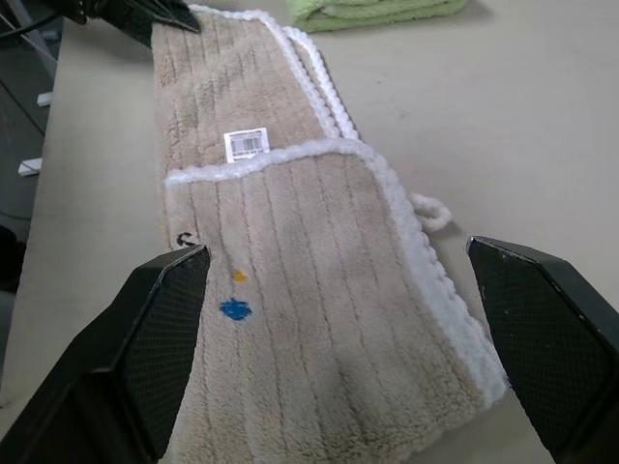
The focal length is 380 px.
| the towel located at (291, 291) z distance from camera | 16.5 cm |
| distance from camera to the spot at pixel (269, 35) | 30.1 cm |
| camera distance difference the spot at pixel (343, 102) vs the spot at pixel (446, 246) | 8.1 cm |
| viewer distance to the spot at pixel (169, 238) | 18.4 cm |
